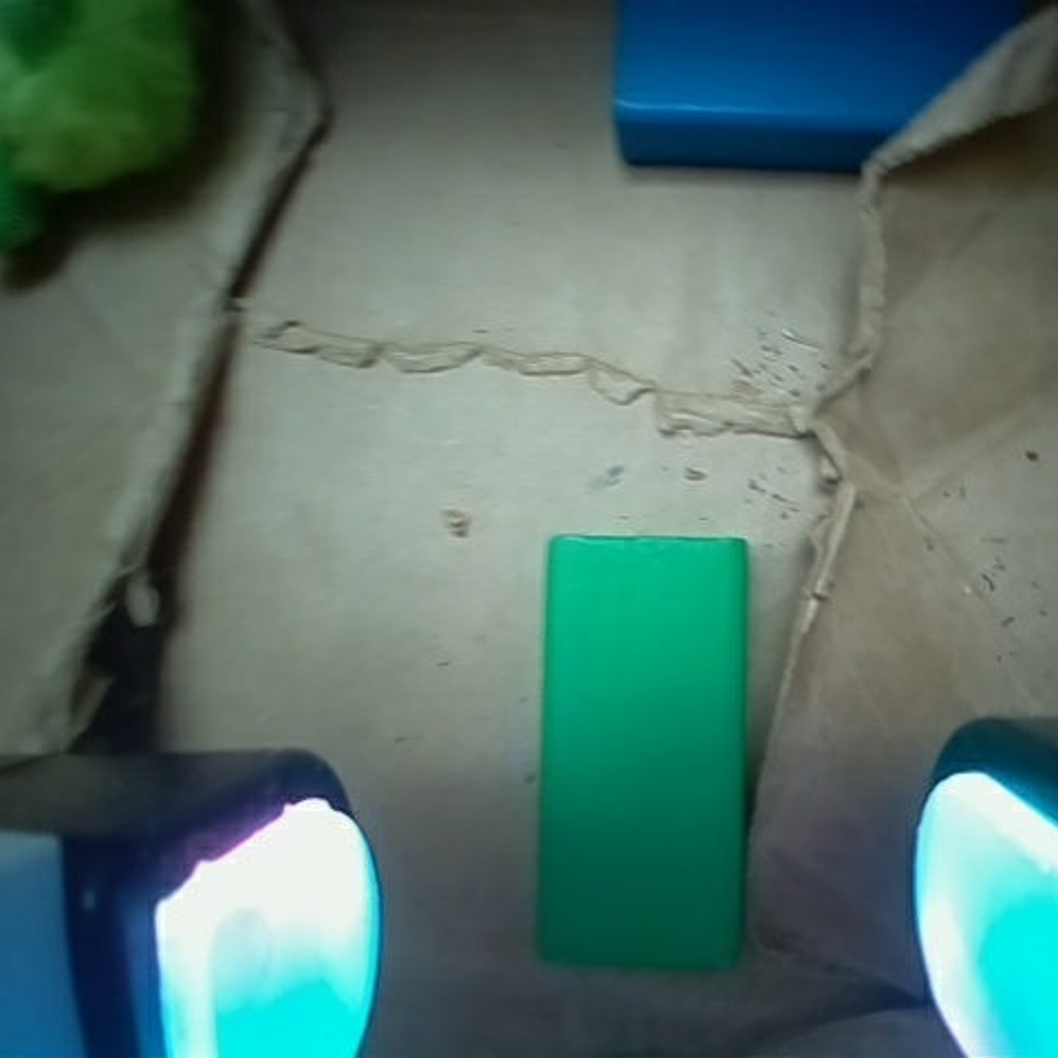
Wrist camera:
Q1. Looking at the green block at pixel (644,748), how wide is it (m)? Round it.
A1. Approx. 0.03 metres

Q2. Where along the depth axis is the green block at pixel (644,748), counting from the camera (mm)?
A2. Approx. 102 millimetres

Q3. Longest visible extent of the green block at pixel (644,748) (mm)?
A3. Approx. 60 millimetres

